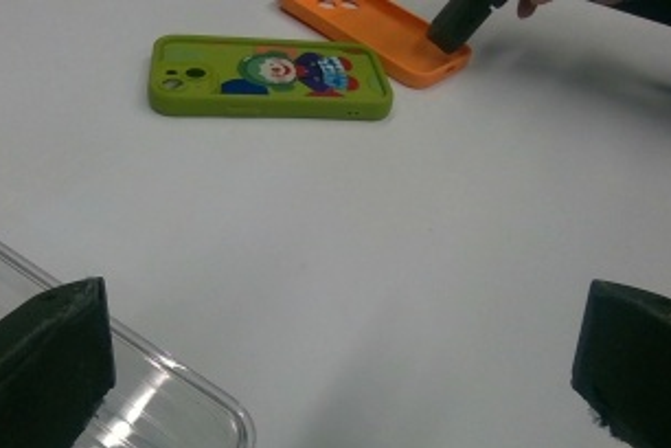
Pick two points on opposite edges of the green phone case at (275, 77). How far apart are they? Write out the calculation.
Real size ≈ 14.8 cm
Endpoints: (150, 74), (386, 80)
Size in pixels = √((386 − 150)² + (80 − 74)²) = 236 px
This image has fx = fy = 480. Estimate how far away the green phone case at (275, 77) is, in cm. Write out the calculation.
Depth = focal length × real size ÷ size in pixels = 480 × 14.8 ÷ 236 = 30.1 cm
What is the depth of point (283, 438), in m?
0.174
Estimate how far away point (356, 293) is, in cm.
21.8
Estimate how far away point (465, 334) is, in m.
0.211
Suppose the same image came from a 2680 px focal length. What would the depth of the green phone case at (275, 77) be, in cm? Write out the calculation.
Depth = focal length × real size ÷ size in pixels = 2680 × 14.8 ÷ 236 = 168.1 cm
